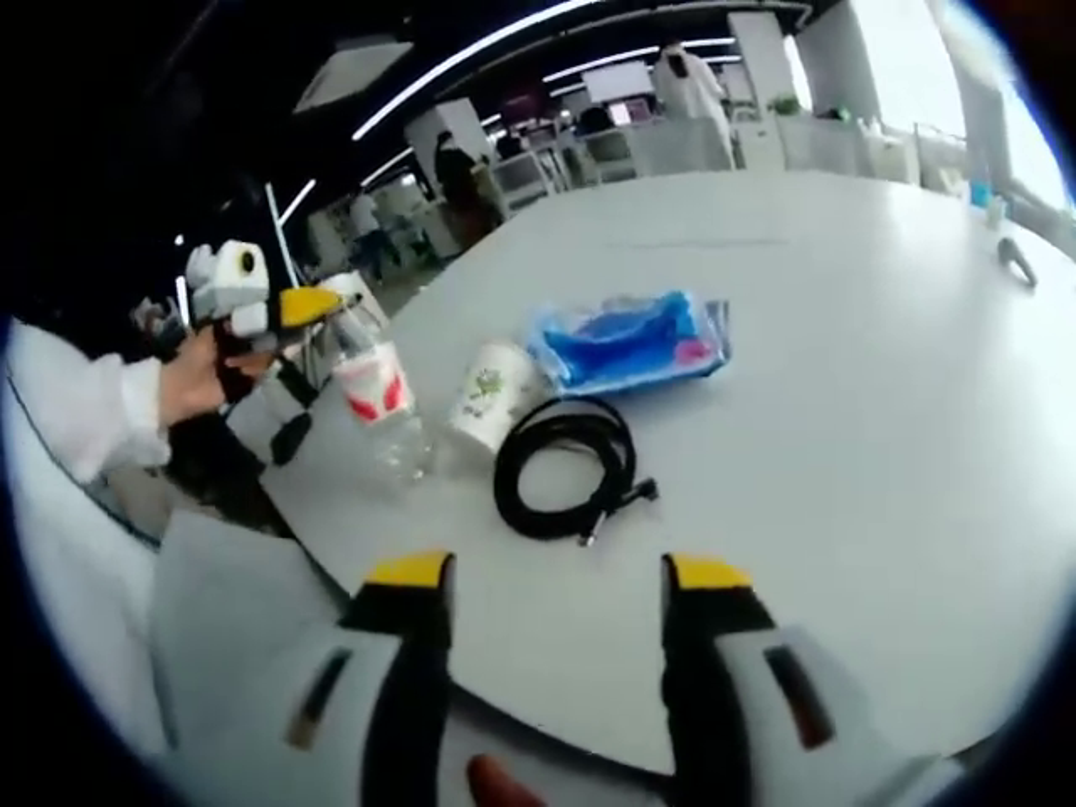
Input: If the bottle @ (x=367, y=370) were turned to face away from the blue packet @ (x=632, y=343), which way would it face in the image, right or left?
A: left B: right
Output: A
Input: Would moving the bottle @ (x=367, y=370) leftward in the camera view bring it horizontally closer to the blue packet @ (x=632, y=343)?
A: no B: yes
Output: A
